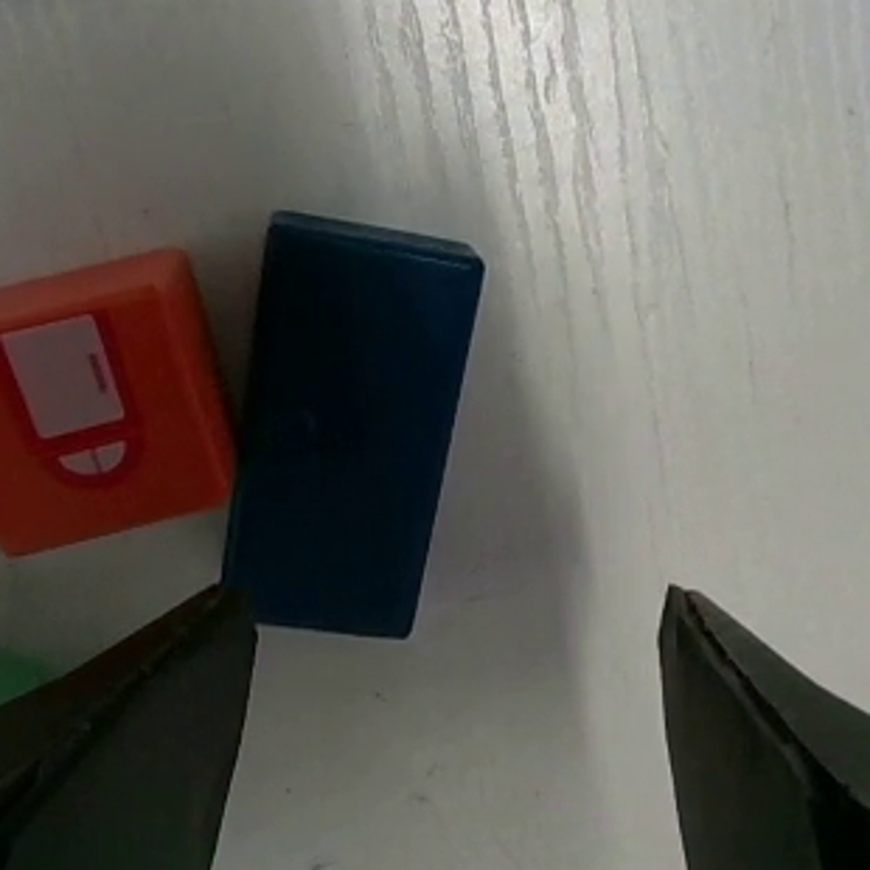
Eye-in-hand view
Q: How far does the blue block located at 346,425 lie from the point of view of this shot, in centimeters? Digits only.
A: 15.5
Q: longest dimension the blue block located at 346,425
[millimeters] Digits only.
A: 60
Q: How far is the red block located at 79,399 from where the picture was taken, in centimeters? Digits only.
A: 13.2
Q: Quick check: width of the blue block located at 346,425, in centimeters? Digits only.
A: 2.9
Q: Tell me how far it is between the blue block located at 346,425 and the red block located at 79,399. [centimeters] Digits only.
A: 3.7
